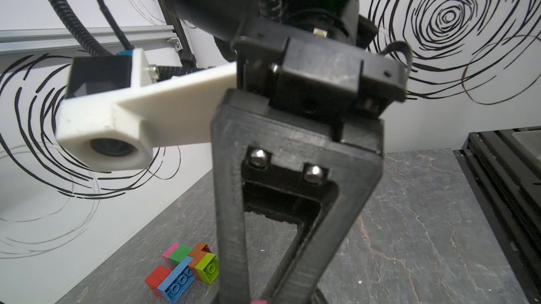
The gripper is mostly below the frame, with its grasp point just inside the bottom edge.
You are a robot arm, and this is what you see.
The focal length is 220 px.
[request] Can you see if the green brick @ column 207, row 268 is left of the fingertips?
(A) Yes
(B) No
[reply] A
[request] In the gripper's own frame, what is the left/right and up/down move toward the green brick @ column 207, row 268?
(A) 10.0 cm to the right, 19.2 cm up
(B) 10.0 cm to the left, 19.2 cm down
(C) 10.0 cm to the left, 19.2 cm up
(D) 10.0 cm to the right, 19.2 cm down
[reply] B
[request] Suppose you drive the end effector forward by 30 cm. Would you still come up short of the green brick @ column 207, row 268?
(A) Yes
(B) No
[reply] B
